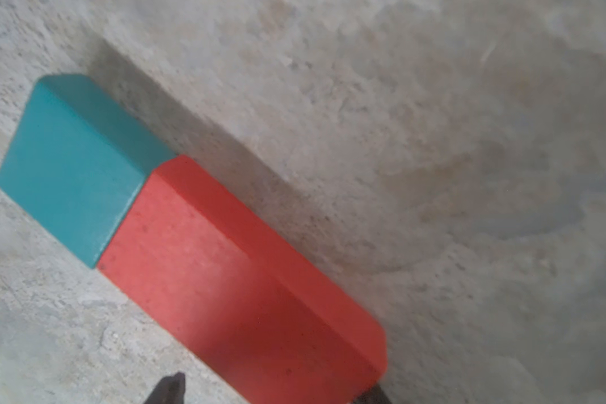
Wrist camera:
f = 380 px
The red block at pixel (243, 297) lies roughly 1.2 inches from the fingertips.
